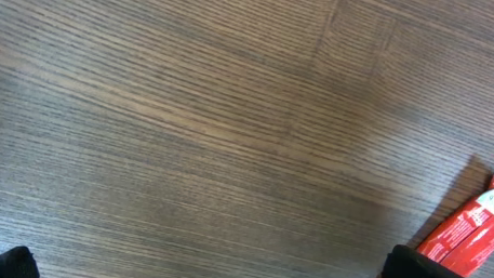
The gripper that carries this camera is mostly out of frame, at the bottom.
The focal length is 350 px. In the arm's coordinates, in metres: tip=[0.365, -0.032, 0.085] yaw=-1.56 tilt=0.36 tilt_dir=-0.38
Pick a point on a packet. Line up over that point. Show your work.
Packet: at (471, 240)
Spot straight below the gripper: (186, 181)
Error right in the image ~ 0.178 m
Error up in the image ~ -0.041 m
Image right, in the arm's axes = (cos(yaw), sin(yaw)) = (cos(-1.56), sin(-1.56)) = (0.011, -1.000)
Image up, in the arm's axes = (-sin(yaw), cos(yaw)) = (1.000, 0.011)
Move = error right * image right + error up * image up = 0.178 * (0.011, -1.000) + (-0.041) * (1.000, 0.011) = (-0.039, -0.178) m
Target = tip + move = (0.365, -0.032) + (-0.039, -0.178) = (0.326, -0.210) m
Length of the move = sqrt((-0.039)**2 + (-0.178)**2) = 0.182 m
Lined up to begin with (within 0.02 m)? 0.182 >= 0.02, so no
